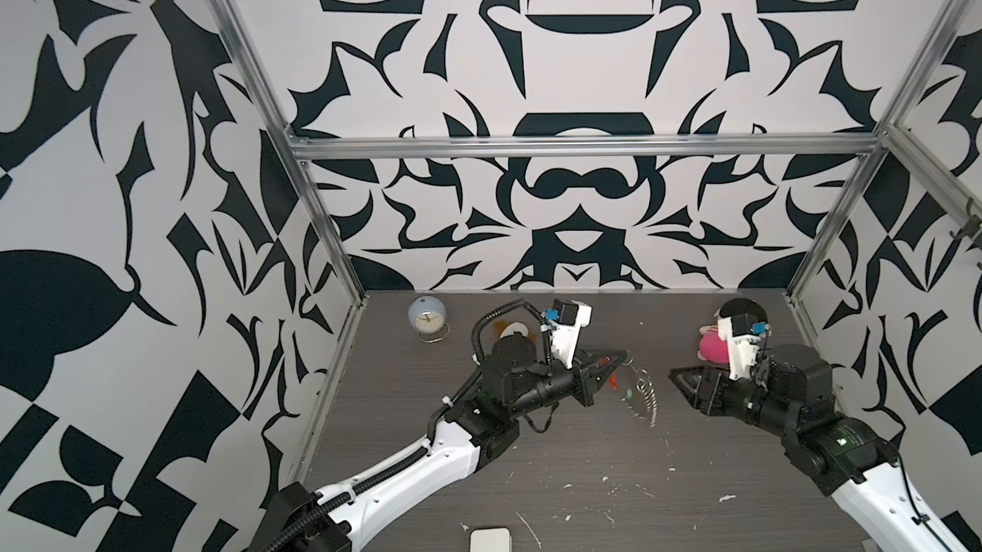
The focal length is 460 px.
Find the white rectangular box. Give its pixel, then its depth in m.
(490, 549), 0.781 m
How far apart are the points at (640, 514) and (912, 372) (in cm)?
58.5
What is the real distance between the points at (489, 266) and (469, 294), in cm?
9.4
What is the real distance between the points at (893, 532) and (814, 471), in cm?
8.4
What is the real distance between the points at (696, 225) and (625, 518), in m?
0.712
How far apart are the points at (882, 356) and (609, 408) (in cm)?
60.2
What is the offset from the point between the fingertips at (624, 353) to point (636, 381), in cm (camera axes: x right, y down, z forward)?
1.9, 4.3, 0.9
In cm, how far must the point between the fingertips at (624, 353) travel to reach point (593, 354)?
7.0
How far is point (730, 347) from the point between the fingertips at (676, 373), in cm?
10.5
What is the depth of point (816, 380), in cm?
52.7
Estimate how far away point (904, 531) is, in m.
0.451
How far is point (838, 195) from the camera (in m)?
1.072
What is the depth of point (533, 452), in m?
0.959
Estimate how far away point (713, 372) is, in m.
0.631
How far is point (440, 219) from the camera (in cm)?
112.3
